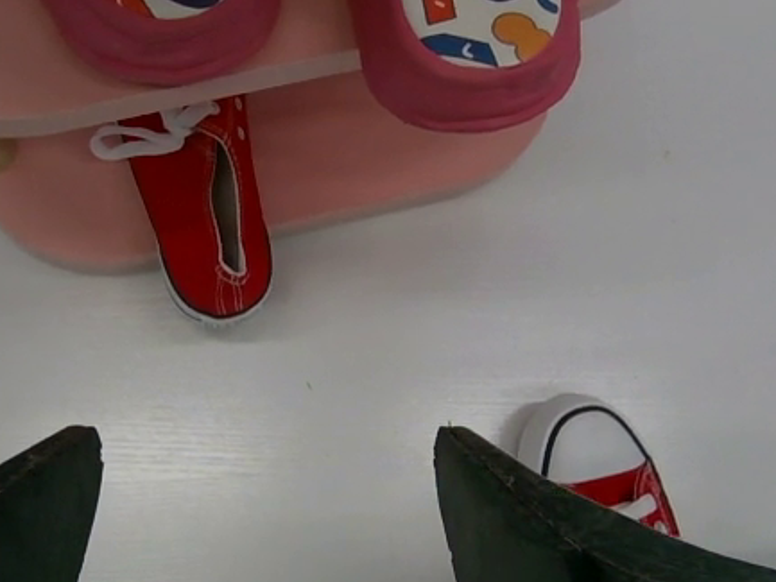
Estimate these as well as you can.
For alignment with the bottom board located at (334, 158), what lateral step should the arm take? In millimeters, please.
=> right: 33 mm
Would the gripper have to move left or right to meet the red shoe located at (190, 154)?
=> left
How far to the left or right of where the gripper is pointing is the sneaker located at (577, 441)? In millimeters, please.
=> right: 173 mm
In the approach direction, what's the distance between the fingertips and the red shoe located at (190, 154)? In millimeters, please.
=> 261 mm
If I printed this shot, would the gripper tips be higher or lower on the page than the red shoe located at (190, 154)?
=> lower
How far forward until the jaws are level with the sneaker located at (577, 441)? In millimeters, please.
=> 139 mm
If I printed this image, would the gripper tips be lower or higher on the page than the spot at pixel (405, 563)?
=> higher
